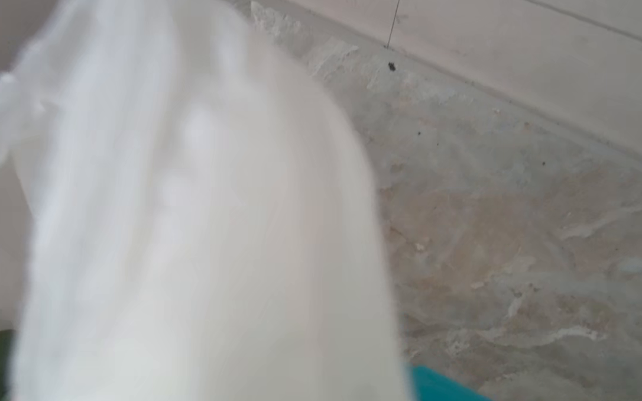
The camera is separated from the surface at column 390, row 247 by 37 centimetres.
The camera is separated from the surface at column 595, row 290 by 36 centimetres.
The range from the camera to the surface at column 513, row 26 is 42 centimetres.
Out of the surface at column 505, row 245 and the surface at column 398, row 60, the one further from the camera is the surface at column 398, row 60.
The surface at column 595, row 290 and the surface at column 513, row 26 sit about 22 centimetres from each other.
The z-distance from the camera to the surface at column 608, row 37 is 40 centimetres.
The distance from the camera to the surface at column 558, row 313 is 35 centimetres.
